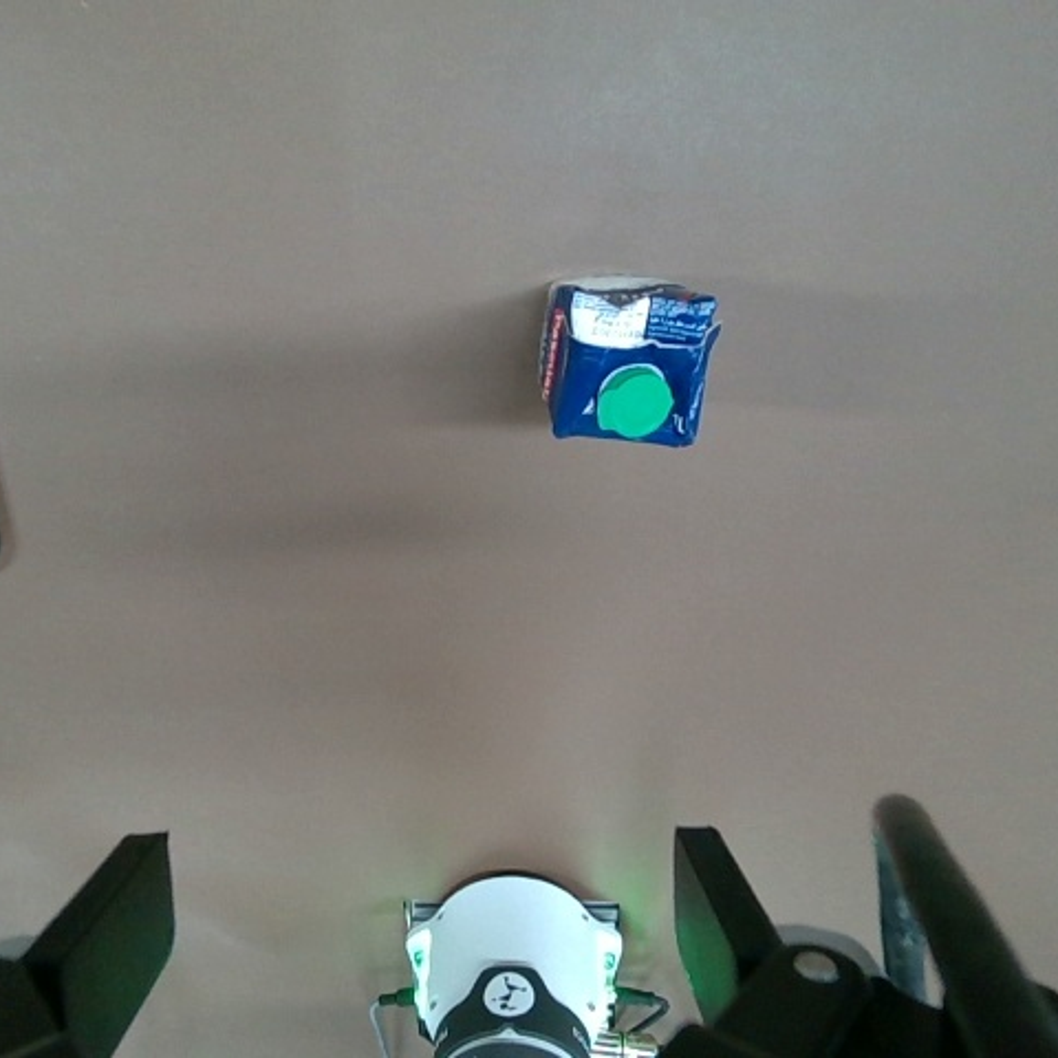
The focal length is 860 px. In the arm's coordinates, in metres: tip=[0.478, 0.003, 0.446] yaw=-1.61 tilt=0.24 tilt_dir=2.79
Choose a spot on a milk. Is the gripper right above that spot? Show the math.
Milk: at (631, 364)
Where the gripper would land: (505, 396)
Gap right in the picture ~ 0.062 m
Gap up in the picture ~ 0.052 m
Picture right, in the arm's axes = (cos(yaw), sin(yaw)) = (cos(-1.61), sin(-1.61)) = (-0.039, -0.999)
Picture up, in the arm's axes = (-sin(yaw), cos(yaw)) = (0.999, -0.039)
Move = gap right * picture right + gap up * picture up = 0.062 * (-0.039, -0.999) + 0.052 * (0.999, -0.039) = (0.050, -0.064) m
Target = tip + move = (0.478, 0.003) + (0.050, -0.064) = (0.528, -0.061) m
Distance to move = sqrt(0.050**2 + (-0.064)**2) = 0.081 m
Lined up (within 0.02 m)? 0.081 >= 0.02, so no
